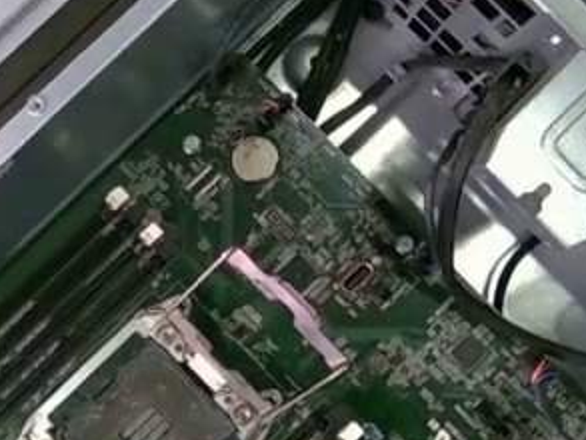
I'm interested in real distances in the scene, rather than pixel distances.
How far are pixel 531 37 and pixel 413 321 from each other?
12.3cm

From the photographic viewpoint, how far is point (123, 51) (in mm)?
195

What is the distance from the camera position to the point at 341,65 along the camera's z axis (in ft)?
1.201

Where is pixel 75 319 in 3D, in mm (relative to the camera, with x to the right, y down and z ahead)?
(-92, 42, 325)

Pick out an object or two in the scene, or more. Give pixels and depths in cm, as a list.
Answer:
- cover (277,317): 34.0 cm

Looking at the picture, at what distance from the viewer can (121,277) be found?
1.084 ft

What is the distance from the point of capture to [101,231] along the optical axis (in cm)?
33.0

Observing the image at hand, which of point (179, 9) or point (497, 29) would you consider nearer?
point (179, 9)

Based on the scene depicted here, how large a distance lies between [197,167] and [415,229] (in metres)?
0.098

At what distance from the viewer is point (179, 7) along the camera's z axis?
0.207m

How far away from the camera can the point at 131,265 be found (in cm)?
32.9

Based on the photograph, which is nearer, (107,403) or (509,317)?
(107,403)

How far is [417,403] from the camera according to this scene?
345 millimetres

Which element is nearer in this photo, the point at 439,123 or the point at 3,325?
the point at 3,325

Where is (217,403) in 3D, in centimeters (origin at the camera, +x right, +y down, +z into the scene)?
(-3.2, 7.7, 32.9)

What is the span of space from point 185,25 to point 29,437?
188mm

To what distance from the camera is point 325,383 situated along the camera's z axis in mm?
338

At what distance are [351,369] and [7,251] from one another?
6.02 inches
